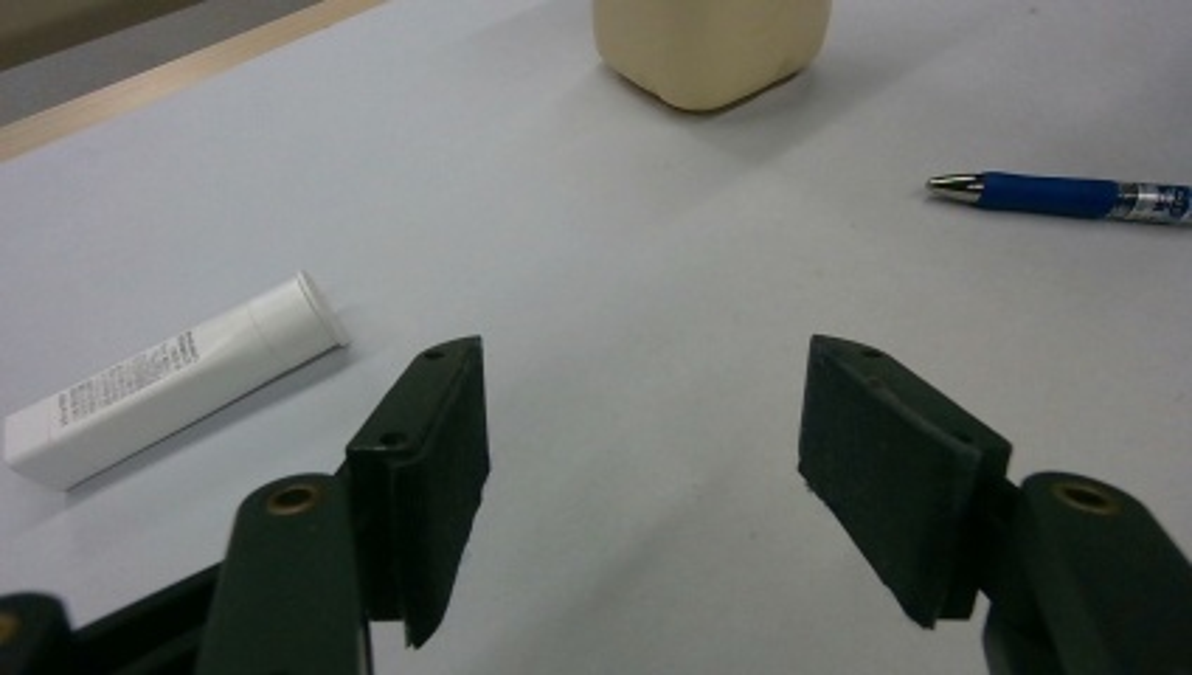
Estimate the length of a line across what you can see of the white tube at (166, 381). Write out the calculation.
Physical span ≈ 2.4 cm
Opposite edges: (151, 349), (188, 425)
Span in the image = √((188 - 151)² + (425 - 349)²) = 85 px
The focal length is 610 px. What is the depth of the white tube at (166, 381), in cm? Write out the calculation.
Depth = focal length × physical span / span in the image = 610 × 2.4 / 85 = 17.2 cm
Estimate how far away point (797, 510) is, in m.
0.15
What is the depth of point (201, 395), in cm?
17.6
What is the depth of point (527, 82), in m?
0.29
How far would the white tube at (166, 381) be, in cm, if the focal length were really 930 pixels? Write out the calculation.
Depth = focal length × physical span / span in the image = 930 × 2.4 / 85 = 26.3 cm
